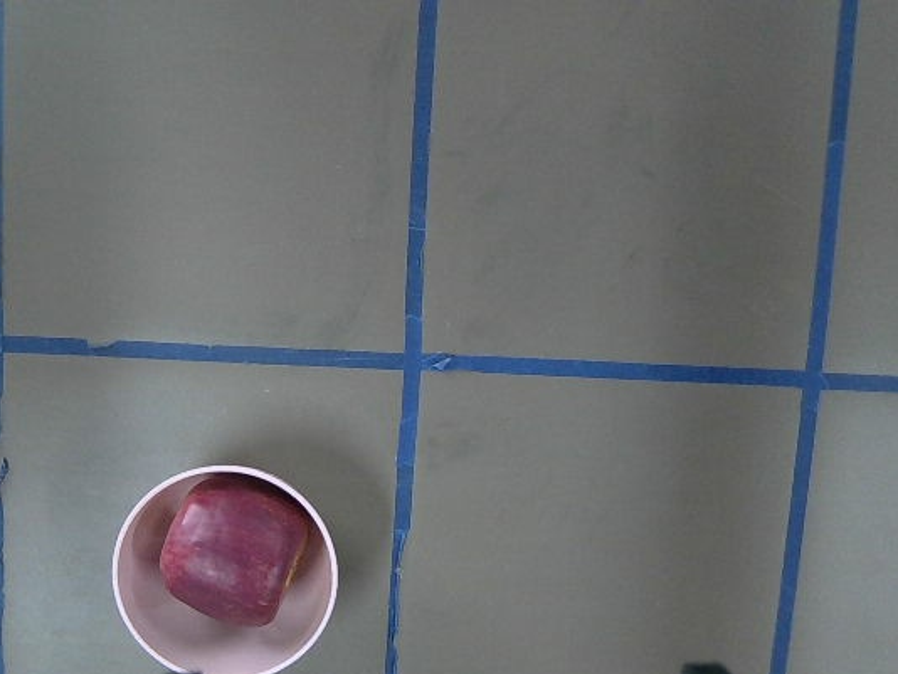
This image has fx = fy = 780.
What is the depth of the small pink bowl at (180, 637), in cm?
41.4
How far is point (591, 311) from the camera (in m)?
0.452
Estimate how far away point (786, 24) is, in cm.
43.4
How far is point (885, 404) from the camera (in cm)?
45.9
